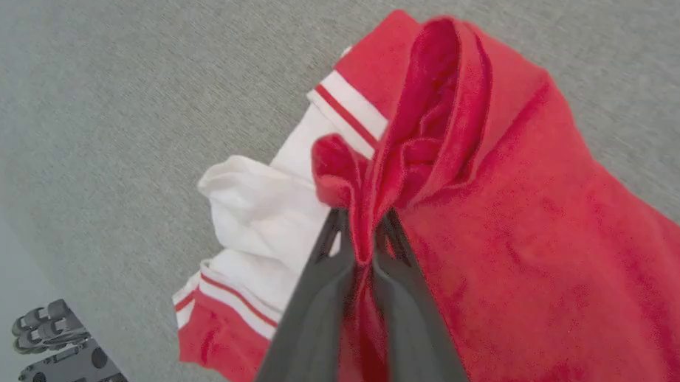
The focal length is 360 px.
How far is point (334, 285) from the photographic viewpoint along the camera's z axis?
0.250 feet

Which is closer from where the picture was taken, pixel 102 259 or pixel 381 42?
pixel 381 42

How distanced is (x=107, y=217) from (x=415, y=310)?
20.7cm

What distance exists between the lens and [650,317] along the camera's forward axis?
118 millimetres

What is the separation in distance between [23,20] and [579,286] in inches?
14.78

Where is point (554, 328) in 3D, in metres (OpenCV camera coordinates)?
(0.075, 0.048, 0.127)

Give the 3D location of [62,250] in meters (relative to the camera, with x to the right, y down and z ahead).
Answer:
(-0.169, 0.036, 0.225)

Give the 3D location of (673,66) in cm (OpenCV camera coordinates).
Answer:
(13.4, -5.0, 13.8)

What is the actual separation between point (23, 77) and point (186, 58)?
14.3 cm

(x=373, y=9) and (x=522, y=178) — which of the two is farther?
(x=373, y=9)

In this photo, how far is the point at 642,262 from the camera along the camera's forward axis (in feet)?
0.40

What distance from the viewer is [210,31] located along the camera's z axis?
0.20m

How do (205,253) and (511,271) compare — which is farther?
(205,253)

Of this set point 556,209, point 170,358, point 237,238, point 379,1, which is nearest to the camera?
point 556,209

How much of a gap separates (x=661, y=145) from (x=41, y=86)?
34.7 centimetres

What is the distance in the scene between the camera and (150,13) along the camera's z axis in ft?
0.71

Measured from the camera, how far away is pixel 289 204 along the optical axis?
0.14 m

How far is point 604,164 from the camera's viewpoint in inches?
5.48

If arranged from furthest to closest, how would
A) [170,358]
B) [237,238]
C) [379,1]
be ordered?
1. [170,358]
2. [379,1]
3. [237,238]

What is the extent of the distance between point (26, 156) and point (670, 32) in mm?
361

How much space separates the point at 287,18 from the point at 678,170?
18.4 centimetres

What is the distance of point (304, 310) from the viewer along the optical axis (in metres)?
0.07

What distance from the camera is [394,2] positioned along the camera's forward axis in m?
0.17
